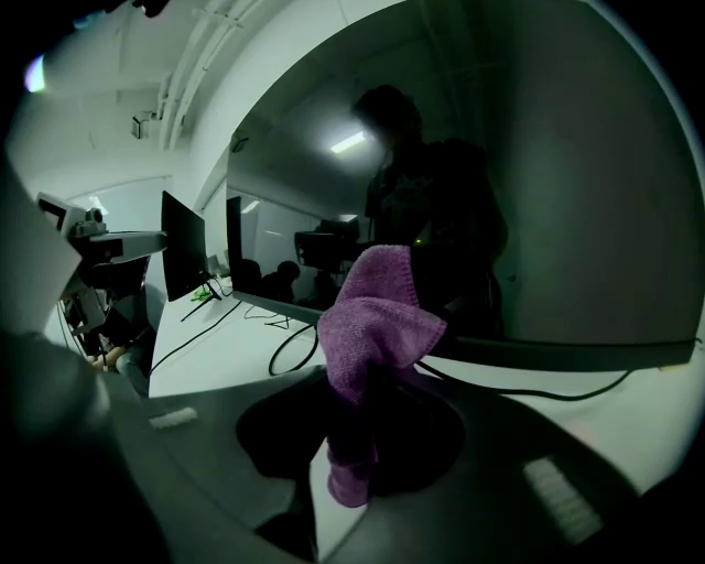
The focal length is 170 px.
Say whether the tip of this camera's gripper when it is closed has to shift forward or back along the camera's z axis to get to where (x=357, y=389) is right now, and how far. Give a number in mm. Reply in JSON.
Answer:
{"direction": "back", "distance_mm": 20}

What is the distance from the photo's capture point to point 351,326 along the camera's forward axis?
0.097 m

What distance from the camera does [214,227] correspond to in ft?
5.575

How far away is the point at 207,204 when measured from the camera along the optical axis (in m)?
1.693

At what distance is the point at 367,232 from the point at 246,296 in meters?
0.256

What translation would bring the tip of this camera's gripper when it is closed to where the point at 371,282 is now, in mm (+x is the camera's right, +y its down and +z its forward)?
(20, -53, 3)

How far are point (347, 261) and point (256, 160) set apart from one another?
0.230 metres

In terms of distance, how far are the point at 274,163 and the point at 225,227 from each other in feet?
6.235

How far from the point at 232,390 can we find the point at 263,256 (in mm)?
200

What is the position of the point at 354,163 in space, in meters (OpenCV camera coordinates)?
(0.002, -0.097, 0.120)

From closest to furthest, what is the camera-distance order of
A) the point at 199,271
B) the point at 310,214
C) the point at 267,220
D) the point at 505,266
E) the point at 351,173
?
the point at 505,266 → the point at 351,173 → the point at 310,214 → the point at 267,220 → the point at 199,271

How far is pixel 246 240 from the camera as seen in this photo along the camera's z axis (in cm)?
24.8

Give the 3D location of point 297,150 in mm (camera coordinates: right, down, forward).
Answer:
(-59, -145, 151)

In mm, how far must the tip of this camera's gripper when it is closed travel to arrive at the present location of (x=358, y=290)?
49

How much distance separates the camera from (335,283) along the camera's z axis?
151mm

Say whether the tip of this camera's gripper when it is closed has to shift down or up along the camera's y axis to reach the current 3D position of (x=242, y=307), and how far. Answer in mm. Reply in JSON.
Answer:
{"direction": "down", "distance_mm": 46}

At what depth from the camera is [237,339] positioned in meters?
0.358

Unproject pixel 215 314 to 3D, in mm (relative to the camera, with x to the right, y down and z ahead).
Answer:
(-536, 128, 543)

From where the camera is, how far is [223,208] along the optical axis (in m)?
1.453

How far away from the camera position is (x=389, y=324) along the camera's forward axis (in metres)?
0.099

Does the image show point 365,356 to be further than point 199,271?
No

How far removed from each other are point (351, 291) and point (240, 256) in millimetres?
259

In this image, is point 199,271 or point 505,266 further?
point 199,271

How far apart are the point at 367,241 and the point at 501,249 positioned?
93 mm

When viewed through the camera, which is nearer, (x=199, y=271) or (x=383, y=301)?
(x=383, y=301)

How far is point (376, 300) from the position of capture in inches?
4.09

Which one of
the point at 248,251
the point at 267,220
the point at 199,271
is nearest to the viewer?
the point at 267,220
